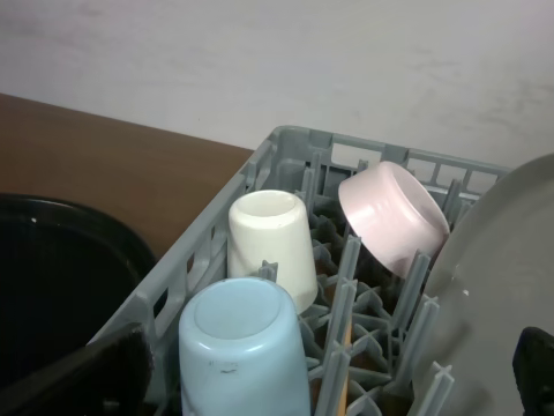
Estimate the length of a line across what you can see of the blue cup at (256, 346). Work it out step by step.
Physical span ~ 5.7 cm
Edge pixels: (179, 346), (302, 346)
Apparent span = 302 - 179 = 123 px
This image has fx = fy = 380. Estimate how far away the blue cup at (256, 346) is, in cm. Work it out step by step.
Distance from the camera = focal length * physical span / apparent span = 380 * 5.7 / 123 = 17.6 cm
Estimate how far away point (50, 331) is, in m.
0.271
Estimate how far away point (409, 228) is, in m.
0.312
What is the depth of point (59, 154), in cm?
51.2
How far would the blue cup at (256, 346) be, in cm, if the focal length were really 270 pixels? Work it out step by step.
Distance from the camera = focal length * physical span / apparent span = 270 * 5.7 / 123 = 12.5 cm
